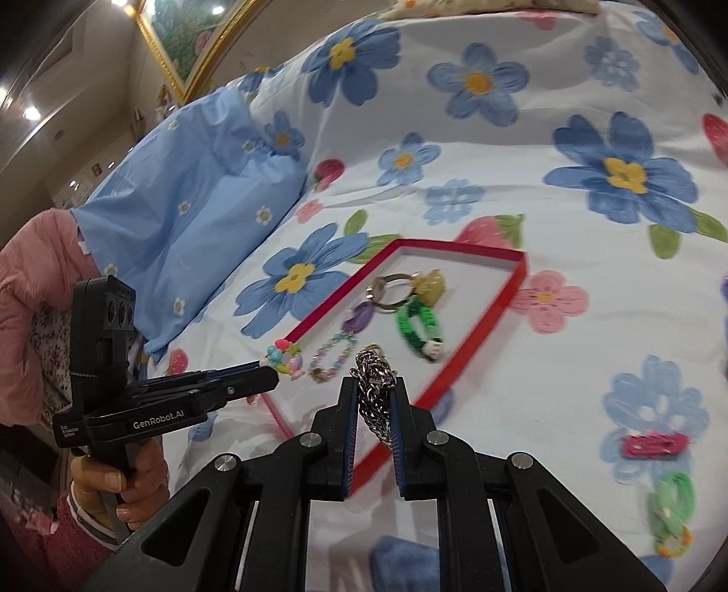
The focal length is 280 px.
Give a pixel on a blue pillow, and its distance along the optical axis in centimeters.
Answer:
(191, 191), 67.7 centimeters

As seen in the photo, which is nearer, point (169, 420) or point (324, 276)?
point (169, 420)

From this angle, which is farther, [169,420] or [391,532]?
[391,532]

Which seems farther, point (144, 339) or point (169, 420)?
point (144, 339)

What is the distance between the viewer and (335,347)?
12.93 inches

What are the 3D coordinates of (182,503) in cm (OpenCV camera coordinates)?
(-4.5, 4.5, 4.4)

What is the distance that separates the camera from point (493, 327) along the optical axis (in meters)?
0.24

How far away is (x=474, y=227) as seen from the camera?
36.1 cm

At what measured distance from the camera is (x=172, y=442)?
0.31m

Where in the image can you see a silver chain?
[376,387]

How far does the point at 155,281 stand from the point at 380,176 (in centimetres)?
63.9

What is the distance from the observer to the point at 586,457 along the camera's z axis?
12.7 cm

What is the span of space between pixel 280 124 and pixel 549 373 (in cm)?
83.3

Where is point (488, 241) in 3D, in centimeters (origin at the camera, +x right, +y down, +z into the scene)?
(15.3, -9.2, 33.2)

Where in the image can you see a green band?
(671, 506)

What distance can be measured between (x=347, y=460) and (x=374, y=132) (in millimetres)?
626

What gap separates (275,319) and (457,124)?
1.561 ft

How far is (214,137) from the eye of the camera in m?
0.67

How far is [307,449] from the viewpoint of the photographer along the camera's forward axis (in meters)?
0.07

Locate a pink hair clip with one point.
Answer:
[655, 444]

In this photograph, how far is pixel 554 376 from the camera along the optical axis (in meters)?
0.18
